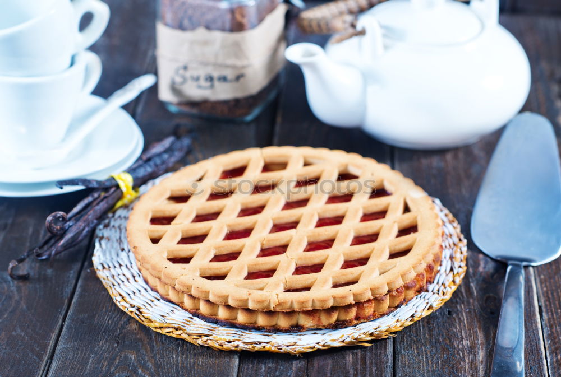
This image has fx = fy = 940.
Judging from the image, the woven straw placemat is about 0.246 metres long.
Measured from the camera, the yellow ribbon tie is 0.783 metres away.
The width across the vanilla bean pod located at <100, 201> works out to 0.033 metres.
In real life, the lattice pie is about 0.240 metres long.
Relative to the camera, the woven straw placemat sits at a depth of 0.662 metres.
